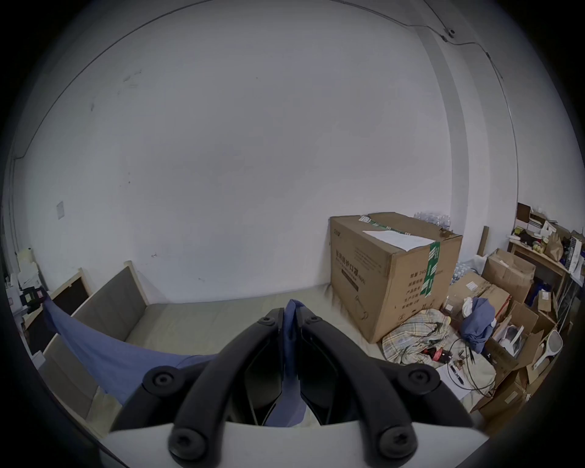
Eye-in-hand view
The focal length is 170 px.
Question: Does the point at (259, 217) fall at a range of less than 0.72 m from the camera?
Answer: No.

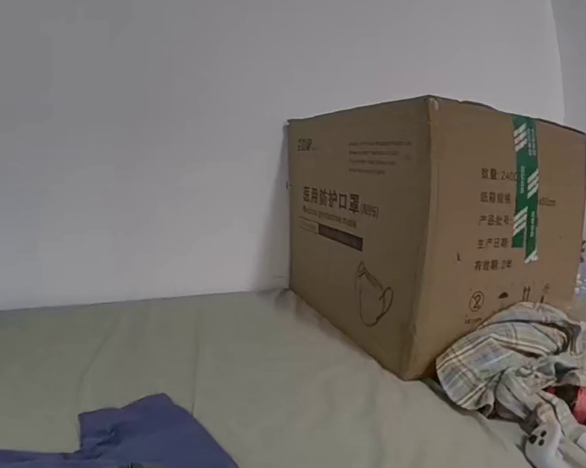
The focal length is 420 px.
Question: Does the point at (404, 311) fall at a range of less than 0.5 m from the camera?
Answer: No.

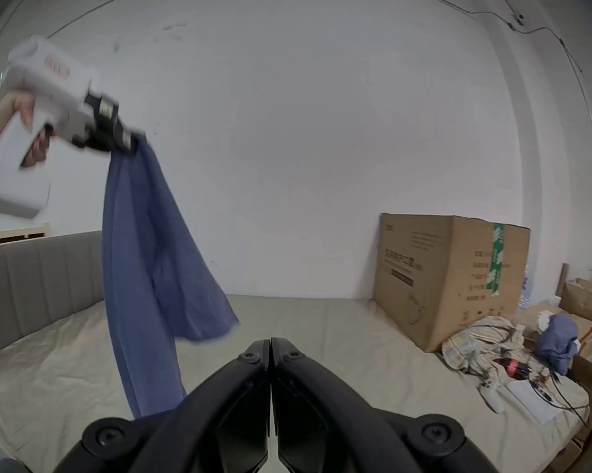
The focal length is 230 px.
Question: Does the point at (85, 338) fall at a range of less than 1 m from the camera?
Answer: Yes.

